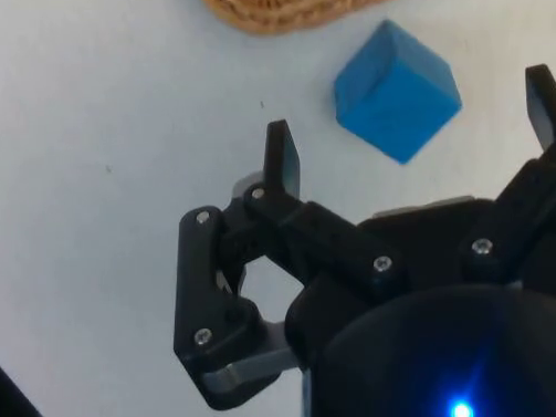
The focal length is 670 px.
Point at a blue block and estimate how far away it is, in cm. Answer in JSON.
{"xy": [396, 93], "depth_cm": 34.9}
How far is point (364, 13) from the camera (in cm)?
37.7
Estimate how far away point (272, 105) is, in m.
0.412
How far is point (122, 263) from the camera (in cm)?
49.5
